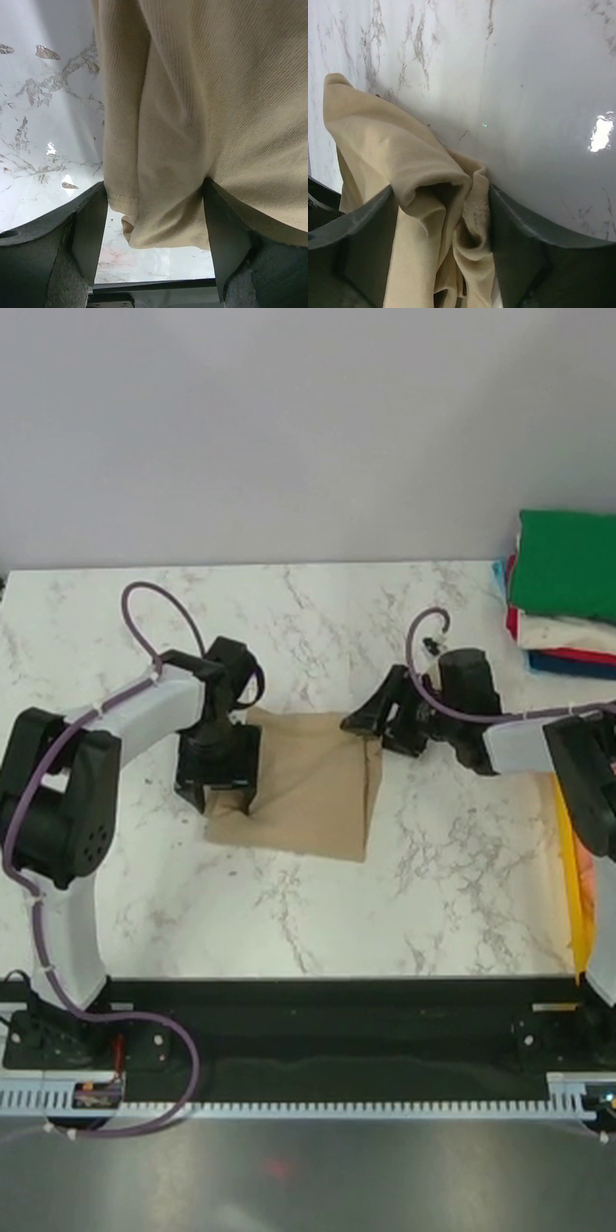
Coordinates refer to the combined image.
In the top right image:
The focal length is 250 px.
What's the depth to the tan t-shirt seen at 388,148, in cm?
15.7 cm.

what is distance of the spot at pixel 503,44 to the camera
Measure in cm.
13.2 cm.

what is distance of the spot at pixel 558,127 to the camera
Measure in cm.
11.6 cm.

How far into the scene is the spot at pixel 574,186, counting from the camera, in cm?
11.4 cm.

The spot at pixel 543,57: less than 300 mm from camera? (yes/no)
Yes.

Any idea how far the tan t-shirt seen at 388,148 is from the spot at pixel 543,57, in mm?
101 mm.

